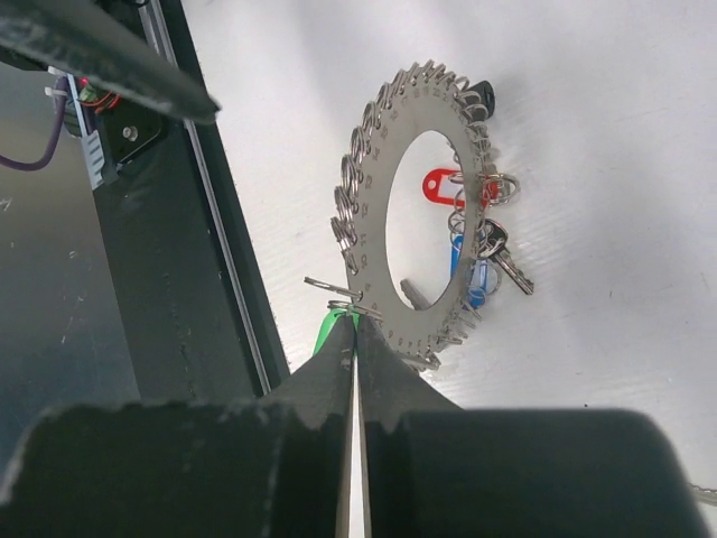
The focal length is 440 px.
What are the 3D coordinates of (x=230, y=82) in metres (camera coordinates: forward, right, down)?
(0.364, -0.108, -0.161)

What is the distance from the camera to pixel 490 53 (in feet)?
0.892

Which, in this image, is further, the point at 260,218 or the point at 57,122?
the point at 57,122

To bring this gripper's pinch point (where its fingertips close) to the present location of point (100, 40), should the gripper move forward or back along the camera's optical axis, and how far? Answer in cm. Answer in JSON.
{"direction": "back", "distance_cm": 6.9}

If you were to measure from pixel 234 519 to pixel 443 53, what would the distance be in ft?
1.016

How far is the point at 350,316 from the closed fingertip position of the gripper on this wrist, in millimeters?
7

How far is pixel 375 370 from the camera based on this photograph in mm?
96

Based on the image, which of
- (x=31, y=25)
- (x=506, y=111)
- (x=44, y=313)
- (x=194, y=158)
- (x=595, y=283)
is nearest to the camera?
(x=31, y=25)

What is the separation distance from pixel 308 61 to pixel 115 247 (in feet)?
0.829

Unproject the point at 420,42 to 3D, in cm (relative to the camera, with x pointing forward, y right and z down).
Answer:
(29.2, 4.1, -15.6)

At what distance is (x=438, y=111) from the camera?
199 millimetres

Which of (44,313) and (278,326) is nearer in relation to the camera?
(278,326)

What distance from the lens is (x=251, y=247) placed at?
1.163ft

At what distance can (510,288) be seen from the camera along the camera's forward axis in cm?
26.7

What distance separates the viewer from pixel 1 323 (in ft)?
1.633

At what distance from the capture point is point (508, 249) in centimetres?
26.7

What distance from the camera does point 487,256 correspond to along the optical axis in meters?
0.270

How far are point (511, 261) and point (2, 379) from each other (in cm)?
56.3

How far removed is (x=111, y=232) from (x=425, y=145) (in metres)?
0.314

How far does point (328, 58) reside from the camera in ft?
1.058

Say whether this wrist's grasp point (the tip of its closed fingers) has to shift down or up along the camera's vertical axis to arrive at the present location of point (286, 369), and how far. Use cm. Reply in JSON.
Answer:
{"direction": "down", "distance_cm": 5.6}

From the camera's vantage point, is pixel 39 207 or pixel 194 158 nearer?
pixel 194 158

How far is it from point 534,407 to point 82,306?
42.7 centimetres

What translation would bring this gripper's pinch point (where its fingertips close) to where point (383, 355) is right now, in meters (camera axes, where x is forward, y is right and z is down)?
(-0.044, 0.007, 0.002)

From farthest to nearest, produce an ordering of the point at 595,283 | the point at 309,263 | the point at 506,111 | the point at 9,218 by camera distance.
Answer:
1. the point at 9,218
2. the point at 309,263
3. the point at 506,111
4. the point at 595,283

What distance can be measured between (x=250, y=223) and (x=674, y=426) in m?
0.309

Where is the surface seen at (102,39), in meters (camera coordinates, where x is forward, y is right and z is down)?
(0.080, -0.048, -0.044)
